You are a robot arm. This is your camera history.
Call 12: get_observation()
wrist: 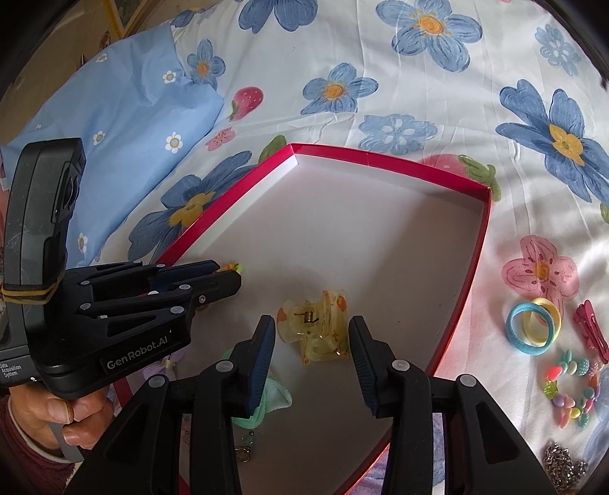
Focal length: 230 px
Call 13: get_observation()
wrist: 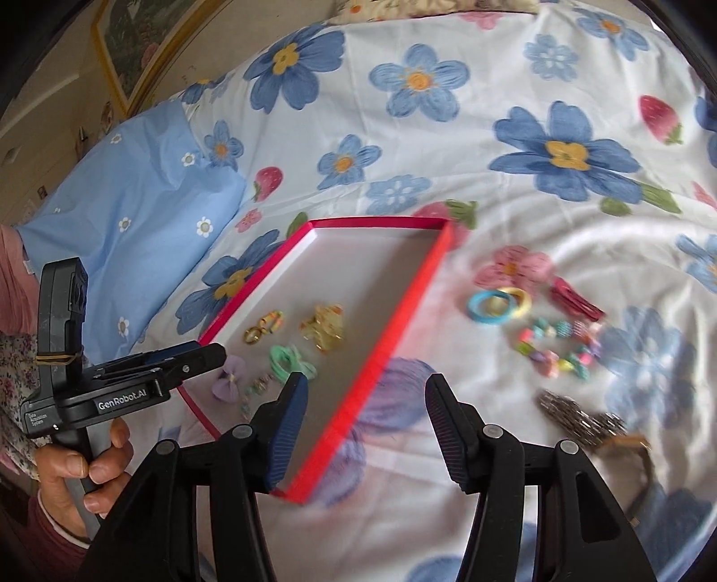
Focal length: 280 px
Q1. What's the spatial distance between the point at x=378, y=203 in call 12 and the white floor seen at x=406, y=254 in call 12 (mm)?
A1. 57

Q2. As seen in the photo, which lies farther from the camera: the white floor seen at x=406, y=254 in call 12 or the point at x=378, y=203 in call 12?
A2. point at x=378, y=203 in call 12

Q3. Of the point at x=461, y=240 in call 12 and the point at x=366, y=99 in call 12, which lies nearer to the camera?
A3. point at x=461, y=240 in call 12

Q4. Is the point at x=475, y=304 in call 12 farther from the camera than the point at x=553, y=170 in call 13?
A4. No

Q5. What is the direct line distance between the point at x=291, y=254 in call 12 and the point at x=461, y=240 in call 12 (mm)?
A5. 128

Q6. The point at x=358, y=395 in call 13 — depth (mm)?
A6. 178

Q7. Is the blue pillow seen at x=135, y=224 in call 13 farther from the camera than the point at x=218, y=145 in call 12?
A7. Yes

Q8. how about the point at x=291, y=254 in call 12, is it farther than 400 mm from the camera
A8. No

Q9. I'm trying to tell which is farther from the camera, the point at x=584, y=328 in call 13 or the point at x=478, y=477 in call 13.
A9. point at x=584, y=328 in call 13

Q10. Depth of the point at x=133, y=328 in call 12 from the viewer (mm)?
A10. 74

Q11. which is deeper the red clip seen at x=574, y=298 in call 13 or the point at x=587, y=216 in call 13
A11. point at x=587, y=216 in call 13

